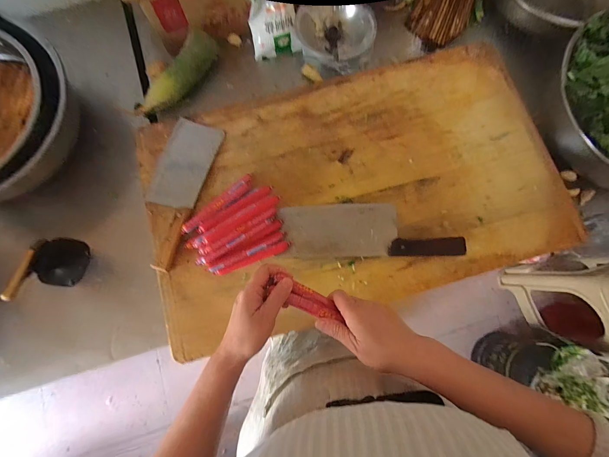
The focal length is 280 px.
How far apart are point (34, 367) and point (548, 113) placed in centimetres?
113.9

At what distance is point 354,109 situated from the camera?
548mm

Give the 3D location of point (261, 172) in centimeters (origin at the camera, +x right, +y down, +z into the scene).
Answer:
(-8.1, -10.5, 52.2)

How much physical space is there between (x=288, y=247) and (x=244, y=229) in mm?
81

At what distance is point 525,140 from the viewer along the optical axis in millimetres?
544

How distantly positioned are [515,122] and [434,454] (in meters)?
0.618

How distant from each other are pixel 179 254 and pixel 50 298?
29.6cm

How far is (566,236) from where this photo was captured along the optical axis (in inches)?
19.91

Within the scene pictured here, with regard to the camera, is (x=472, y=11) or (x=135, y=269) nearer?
(x=135, y=269)

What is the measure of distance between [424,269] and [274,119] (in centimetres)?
39.3

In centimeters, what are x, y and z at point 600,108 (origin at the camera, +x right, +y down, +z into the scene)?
(48.4, -19.6, 45.6)

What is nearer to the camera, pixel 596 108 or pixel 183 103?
pixel 596 108

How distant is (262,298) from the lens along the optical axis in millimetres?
351

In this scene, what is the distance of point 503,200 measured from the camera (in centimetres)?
51.5

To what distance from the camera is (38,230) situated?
0.596m

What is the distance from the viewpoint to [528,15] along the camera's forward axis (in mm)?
606

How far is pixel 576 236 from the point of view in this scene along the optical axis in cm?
50.4

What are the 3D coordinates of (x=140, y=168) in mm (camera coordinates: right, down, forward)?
(-308, -113, 523)

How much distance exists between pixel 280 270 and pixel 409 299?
4.527 ft

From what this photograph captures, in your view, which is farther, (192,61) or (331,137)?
(192,61)

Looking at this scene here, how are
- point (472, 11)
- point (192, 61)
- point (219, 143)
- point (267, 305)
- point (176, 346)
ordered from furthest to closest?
point (472, 11) > point (192, 61) > point (219, 143) > point (176, 346) > point (267, 305)

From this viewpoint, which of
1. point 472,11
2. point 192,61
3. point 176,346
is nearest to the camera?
point 176,346

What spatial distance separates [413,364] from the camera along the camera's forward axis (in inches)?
12.01
